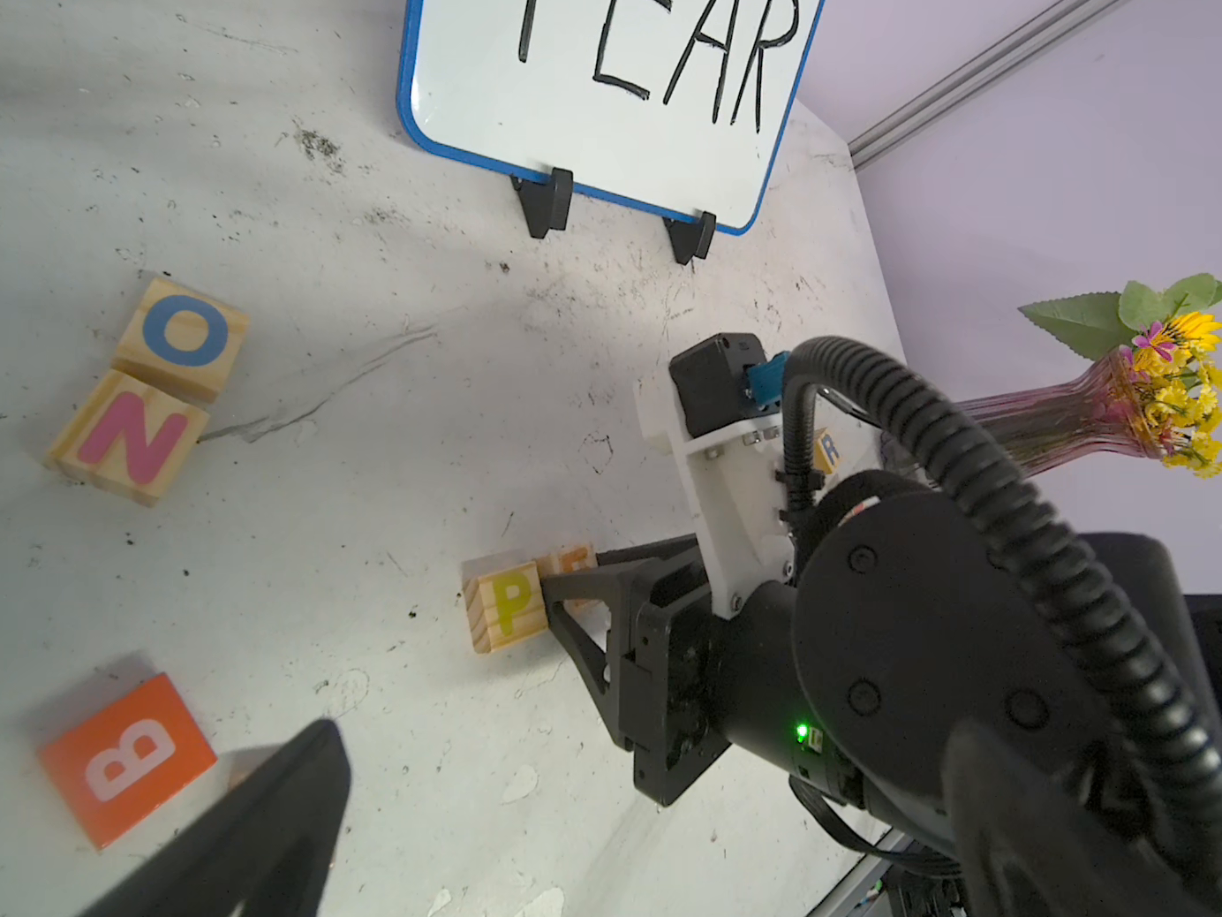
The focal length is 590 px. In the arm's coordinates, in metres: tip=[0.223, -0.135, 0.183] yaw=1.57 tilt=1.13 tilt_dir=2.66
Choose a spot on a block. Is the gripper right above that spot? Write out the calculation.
Block: pixel (129, 437)
Where the gripper would land: (307, 744)
Error right in the image ~ -0.075 m
Error up in the image ~ 0.081 m
Image right, in the arm's axes = (cos(yaw), sin(yaw)) = (cos(1.57), sin(1.57)) = (0.001, 1.000)
Image up, in the arm's axes = (-sin(yaw), cos(yaw)) = (-1.000, 0.001)
Move = error right * image right + error up * image up = -0.075 * (0.001, 1.000) + 0.081 * (-1.000, 0.001) = (-0.081, -0.075) m
Target = tip + move = (0.223, -0.135) + (-0.081, -0.075) = (0.142, -0.210) m
Length of the move = sqrt((-0.081)**2 + (-0.075)**2) = 0.110 m
Lined up (within 0.02 m)? 0.110 >= 0.02, so no
